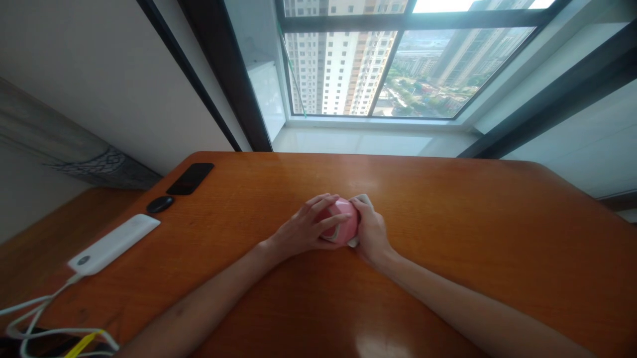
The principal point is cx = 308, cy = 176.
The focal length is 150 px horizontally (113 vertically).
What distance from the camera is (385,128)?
1.917 m

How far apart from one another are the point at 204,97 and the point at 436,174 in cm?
73.7

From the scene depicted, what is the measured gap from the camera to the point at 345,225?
256 mm

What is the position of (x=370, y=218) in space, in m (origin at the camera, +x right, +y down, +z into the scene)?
(0.102, 0.091, 0.253)

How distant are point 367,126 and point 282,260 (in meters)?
2.056

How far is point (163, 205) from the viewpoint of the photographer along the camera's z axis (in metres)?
0.427

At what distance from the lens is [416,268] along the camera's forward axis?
222mm

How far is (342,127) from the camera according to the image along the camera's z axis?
6.411ft

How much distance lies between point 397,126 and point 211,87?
6.848ft

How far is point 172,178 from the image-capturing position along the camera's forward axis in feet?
1.672

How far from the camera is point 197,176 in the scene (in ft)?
1.675

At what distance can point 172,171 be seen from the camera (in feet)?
1.771

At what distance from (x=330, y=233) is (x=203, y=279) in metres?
0.285

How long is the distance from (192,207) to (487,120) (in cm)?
267.7

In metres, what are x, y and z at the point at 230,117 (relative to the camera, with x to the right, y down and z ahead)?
(-0.264, -0.267, 0.522)

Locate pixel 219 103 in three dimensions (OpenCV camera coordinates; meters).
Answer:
(-0.266, -0.289, 0.456)

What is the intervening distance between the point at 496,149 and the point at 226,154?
1.064m

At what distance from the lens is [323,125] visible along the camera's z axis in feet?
6.512
